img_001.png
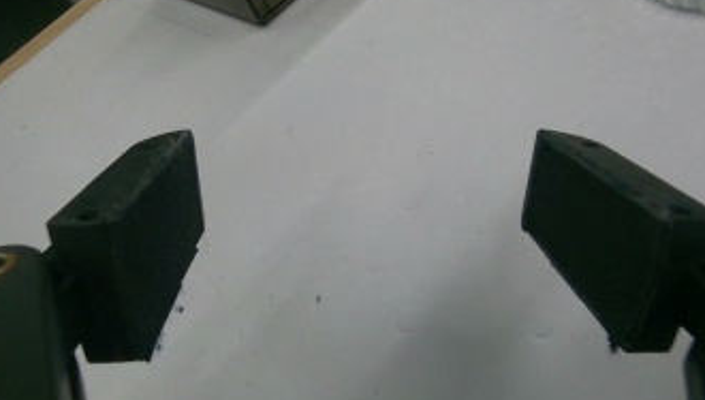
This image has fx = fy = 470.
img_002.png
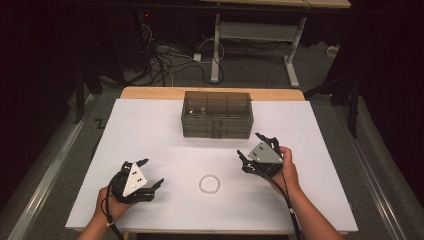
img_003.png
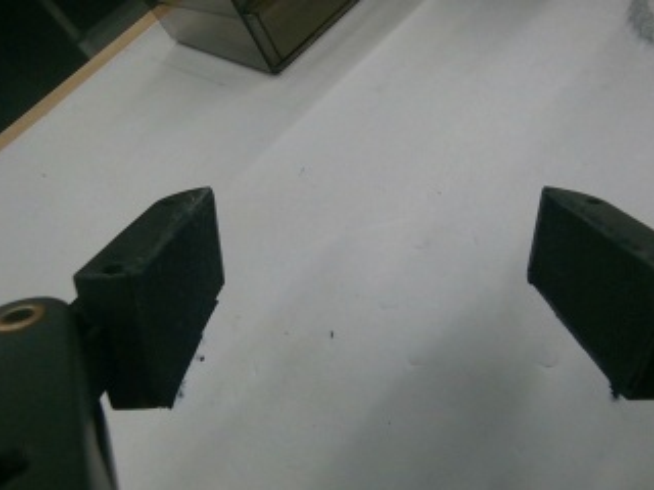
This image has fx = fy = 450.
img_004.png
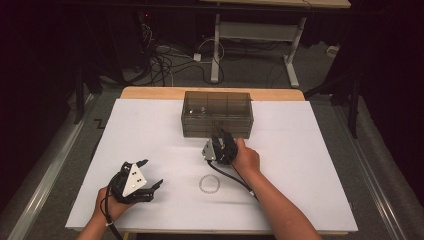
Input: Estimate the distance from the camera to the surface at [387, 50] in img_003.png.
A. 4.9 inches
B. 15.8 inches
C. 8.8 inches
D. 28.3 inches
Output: C.
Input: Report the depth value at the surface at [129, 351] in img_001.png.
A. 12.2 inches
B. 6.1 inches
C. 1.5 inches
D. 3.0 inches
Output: D.
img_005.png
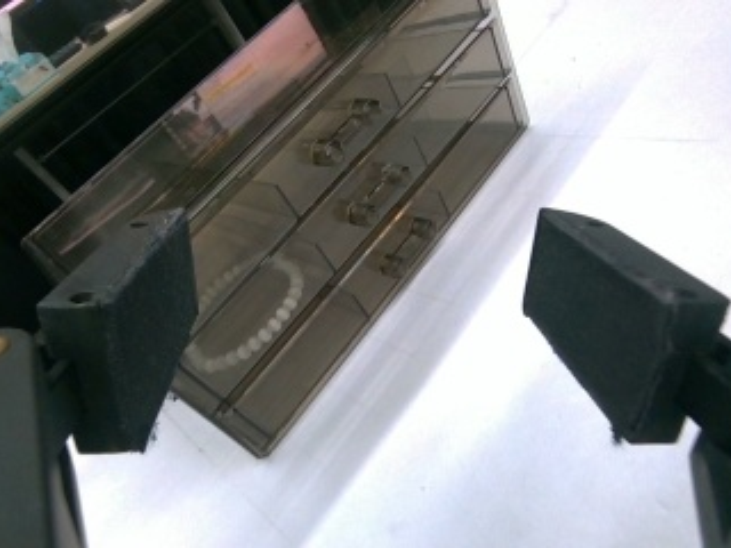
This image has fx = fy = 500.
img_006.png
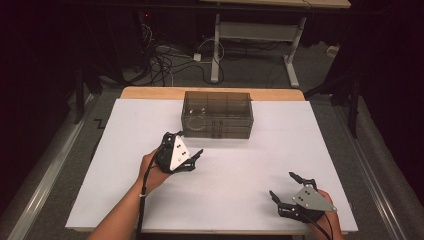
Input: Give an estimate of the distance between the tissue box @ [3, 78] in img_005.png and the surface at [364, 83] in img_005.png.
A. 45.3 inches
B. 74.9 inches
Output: A.
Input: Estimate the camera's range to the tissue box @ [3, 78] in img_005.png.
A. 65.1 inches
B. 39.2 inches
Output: B.
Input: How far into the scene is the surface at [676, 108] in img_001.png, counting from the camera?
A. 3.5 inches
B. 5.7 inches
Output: B.
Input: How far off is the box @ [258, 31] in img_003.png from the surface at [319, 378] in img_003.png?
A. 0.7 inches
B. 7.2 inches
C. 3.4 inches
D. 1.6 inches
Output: B.
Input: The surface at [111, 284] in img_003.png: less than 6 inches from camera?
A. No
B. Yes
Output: B.
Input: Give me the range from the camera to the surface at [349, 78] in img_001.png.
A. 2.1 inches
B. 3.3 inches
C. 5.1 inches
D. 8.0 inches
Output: D.
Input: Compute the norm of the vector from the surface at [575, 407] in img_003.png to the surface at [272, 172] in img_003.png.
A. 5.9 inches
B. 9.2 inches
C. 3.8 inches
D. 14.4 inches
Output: A.
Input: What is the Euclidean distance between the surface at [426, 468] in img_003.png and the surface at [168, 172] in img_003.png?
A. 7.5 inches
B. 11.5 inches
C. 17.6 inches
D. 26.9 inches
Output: A.
